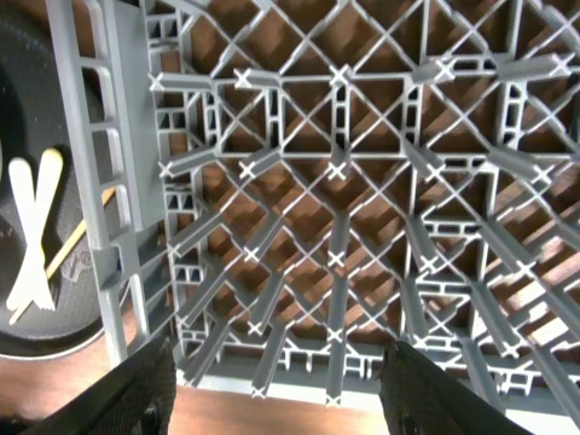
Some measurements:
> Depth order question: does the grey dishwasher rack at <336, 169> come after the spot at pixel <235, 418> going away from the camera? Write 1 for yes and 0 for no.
0
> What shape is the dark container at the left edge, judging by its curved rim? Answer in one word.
Round
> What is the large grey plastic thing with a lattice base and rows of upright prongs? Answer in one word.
Rack
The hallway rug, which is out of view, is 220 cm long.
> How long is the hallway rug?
220 cm
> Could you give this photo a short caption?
Grey plastic rack seen from above
